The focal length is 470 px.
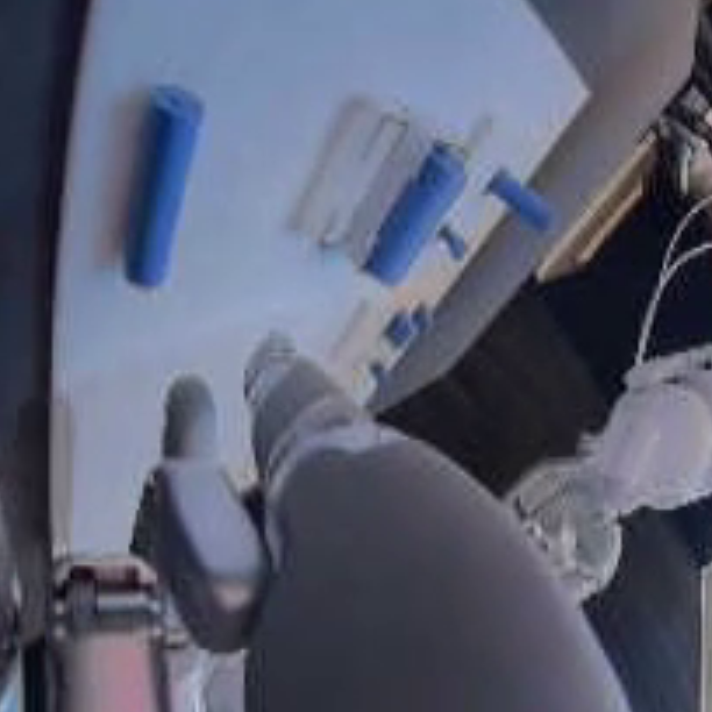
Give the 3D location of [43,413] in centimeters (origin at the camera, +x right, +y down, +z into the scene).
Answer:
(-12.1, 1.3, 15.7)

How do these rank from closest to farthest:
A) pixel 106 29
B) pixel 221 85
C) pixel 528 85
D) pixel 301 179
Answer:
pixel 106 29 < pixel 221 85 < pixel 301 179 < pixel 528 85

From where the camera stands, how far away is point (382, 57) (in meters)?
0.174

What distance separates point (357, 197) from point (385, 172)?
1.5cm

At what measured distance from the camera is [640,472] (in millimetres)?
363

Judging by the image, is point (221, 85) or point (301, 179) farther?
point (301, 179)

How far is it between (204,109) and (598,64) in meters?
0.327

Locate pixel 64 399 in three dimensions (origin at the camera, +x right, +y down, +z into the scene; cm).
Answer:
(-11.2, 0.9, 16.0)

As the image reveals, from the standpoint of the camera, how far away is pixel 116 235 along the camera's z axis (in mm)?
137

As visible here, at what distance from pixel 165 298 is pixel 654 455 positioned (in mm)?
385

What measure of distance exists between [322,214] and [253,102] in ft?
0.236

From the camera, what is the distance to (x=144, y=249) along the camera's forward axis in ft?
0.458

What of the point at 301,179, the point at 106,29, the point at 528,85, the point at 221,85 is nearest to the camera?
the point at 106,29

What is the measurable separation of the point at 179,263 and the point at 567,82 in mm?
286

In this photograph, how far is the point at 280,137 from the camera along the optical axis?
0.166 m

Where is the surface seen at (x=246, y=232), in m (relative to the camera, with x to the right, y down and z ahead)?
(-0.042, -0.041, 0.185)

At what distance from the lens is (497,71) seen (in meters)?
0.237

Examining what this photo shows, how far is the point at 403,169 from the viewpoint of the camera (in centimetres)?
21.1

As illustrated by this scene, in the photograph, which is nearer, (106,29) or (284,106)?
(106,29)

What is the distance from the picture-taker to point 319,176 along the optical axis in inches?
7.72

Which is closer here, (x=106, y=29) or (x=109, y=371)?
(x=106, y=29)

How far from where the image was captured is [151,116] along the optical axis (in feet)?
0.396

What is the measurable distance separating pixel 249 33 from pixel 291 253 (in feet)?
0.326
